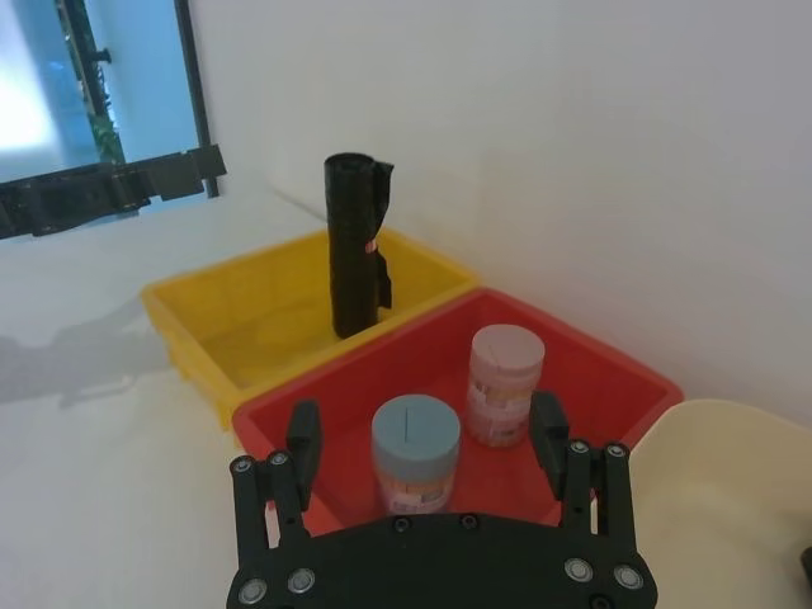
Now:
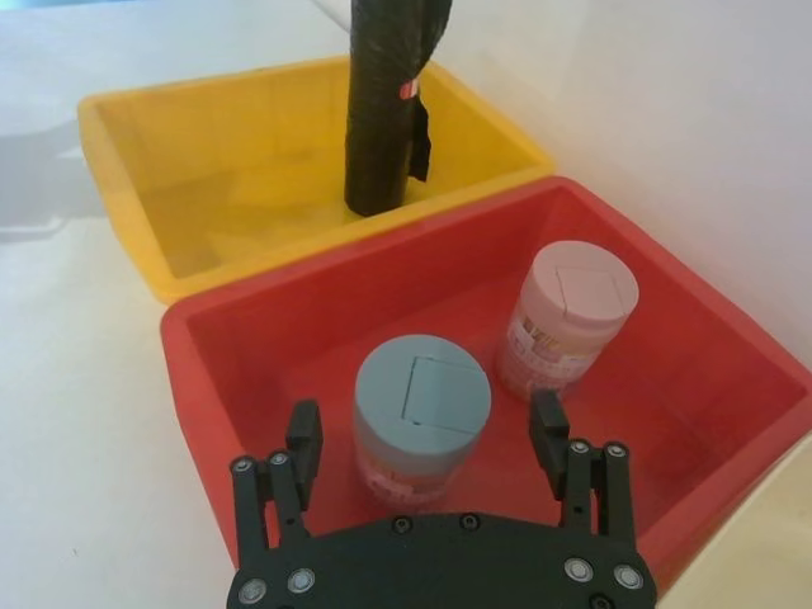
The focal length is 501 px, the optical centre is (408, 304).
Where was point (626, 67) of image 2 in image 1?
[511, 211]
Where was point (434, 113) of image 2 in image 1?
[390, 259]
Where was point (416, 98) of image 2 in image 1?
[376, 251]
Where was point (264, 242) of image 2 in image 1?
[279, 370]
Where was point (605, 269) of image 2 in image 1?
[520, 338]
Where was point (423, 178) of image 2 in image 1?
[388, 306]
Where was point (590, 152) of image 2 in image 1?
[504, 268]
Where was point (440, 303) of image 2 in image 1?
[418, 390]
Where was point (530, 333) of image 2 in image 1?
[482, 390]
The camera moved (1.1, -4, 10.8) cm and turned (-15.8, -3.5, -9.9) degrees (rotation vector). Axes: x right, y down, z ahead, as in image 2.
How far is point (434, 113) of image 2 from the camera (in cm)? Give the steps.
In image 1: (390, 259)
Lens distortion: small
Corrected for the turn = (390, 259) rotated by (15.8, 3.5, 9.9) degrees = (442, 113)
Parallax in x = 442 - 434 = 8 px, too small to triangulate
Estimated depth ≈ 35.9 cm
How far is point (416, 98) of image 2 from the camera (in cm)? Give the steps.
In image 1: (376, 251)
Lens distortion: small
Corrected for the turn = (376, 251) rotated by (15.8, 3.5, 9.9) degrees = (428, 102)
Parallax in x = 428 - 416 = 12 px
Pixels from centre = 428 - 408 = 20 px
Depth = (focal length · move right - pixels from centre · move ahead) / parallax = (501 · 1.1 - 20 · 10.8) / 12 = (551.1 - 216) / 12 = 335.1 / 12 = 27.9 cm
